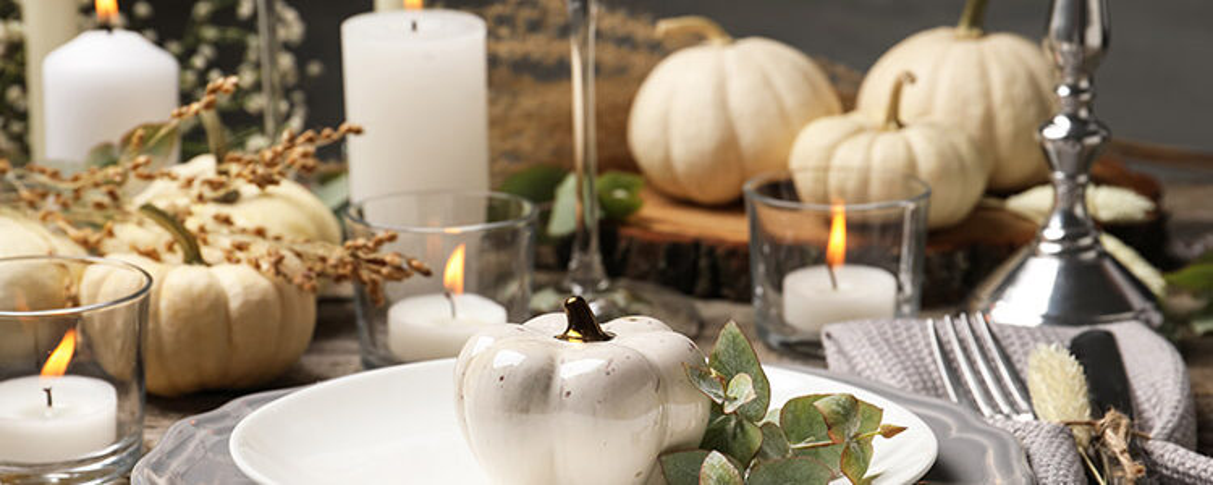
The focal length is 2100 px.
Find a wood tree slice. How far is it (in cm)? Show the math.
Position in the image: (725, 244)
Edges: (604, 254), (1162, 225)
Span in the image = √((1162 − 604)² + (254 − 225)²) = 559 px
Actual span ≈ 24.0 cm
Depth = focal length × actual span ÷ span in the image = 2100 × 24.0 ÷ 559 = 90.2 cm
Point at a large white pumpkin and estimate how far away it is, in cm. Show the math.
Position in the image: (723, 112)
Edges: (634, 157), (815, 65)
Span in the image = √((815 − 634)² + (157 − 65)²) = 203 px
Actual span ≈ 9.2 cm
Depth = focal length × actual span ÷ span in the image = 2100 × 9.2 ÷ 203 = 95.2 cm
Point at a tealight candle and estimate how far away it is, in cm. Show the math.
Position in the image: (836, 288)
Edges: (783, 301), (893, 277)
Span in the image = √((893 − 783)² + (301 − 277)²) = 113 px
Actual span ≈ 4.3 cm
Depth = focal length × actual span ÷ span in the image = 2100 × 4.3 ÷ 113 = 79.9 cm
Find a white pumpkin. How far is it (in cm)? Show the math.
Position in the image: (204, 324)
Edges: (81, 301), (311, 335)
Span in the image = √((311 − 81)² + (335 − 301)²) = 232 px
Actual span ≈ 8.2 cm
Depth = focal length × actual span ÷ span in the image = 2100 × 8.2 ÷ 232 = 74.2 cm
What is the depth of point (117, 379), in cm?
67.0
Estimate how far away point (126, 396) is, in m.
0.672
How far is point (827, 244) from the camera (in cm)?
79.4
